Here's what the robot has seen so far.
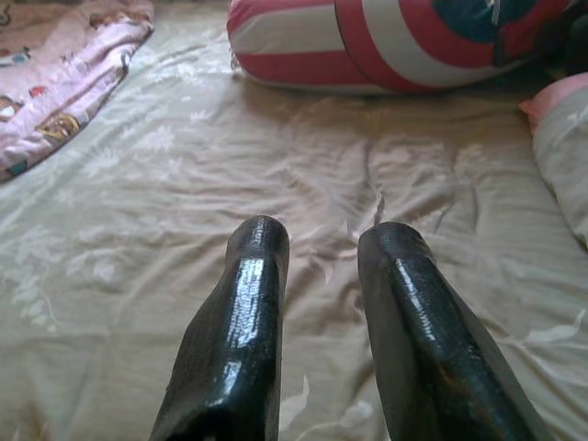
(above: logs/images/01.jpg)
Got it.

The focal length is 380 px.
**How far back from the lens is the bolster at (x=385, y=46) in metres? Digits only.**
0.632

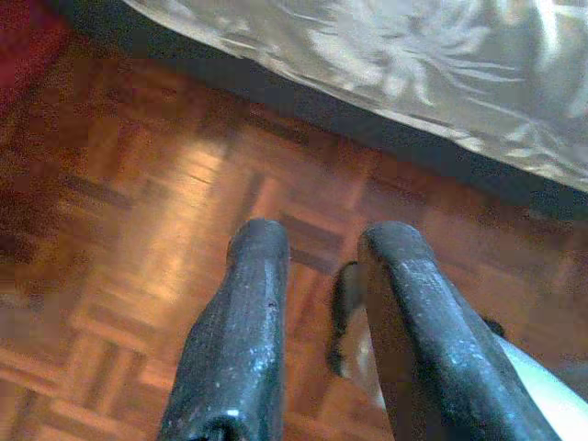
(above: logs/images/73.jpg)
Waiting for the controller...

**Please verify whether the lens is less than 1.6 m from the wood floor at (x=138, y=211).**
yes

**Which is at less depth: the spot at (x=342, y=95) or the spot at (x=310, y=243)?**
spot at (x=342, y=95)

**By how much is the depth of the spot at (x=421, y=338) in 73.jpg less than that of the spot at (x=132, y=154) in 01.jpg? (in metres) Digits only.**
0.591

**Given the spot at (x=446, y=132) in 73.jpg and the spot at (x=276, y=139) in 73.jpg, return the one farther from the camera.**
spot at (x=276, y=139) in 73.jpg

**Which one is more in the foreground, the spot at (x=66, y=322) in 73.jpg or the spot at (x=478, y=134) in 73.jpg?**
spot at (x=478, y=134) in 73.jpg

